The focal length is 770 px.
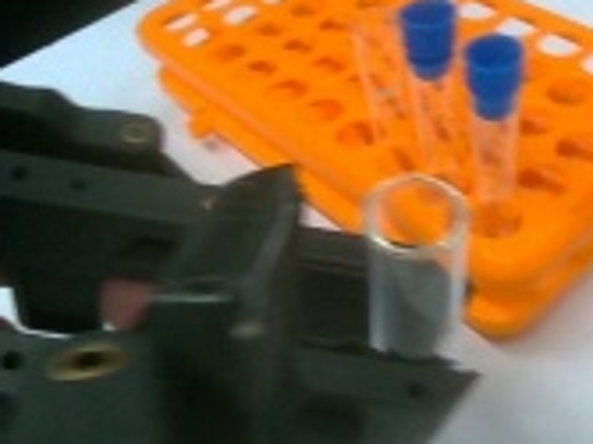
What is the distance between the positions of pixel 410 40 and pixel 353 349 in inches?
4.46

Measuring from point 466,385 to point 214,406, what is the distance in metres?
0.06

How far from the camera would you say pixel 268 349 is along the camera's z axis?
0.08 m

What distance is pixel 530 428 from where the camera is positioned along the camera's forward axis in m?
0.24

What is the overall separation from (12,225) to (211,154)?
23.7 cm

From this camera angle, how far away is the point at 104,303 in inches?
6.02

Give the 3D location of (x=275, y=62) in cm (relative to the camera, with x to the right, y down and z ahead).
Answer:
(-0.8, -6.9, 33.3)

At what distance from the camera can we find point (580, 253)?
260 mm

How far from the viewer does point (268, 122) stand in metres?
0.31

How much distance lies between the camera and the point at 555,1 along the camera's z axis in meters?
0.40

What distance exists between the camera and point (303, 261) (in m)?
0.13

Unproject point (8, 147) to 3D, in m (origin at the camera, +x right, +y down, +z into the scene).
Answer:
(-0.052, -0.014, 0.148)

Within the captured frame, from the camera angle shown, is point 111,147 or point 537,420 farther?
point 537,420

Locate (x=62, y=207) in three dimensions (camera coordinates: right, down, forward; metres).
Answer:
(-0.039, -0.003, 0.136)

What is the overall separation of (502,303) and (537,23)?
13.0 centimetres

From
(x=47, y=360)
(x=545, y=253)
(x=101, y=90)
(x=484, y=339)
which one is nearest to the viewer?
(x=47, y=360)

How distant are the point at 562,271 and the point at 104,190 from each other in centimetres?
17.1

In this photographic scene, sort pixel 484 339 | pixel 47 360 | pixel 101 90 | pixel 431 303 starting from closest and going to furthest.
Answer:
1. pixel 47 360
2. pixel 431 303
3. pixel 484 339
4. pixel 101 90

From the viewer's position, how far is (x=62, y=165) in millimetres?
141

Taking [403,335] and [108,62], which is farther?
[108,62]

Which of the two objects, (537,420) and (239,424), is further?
(537,420)

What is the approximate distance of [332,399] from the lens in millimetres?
119

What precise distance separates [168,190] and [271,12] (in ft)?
0.78
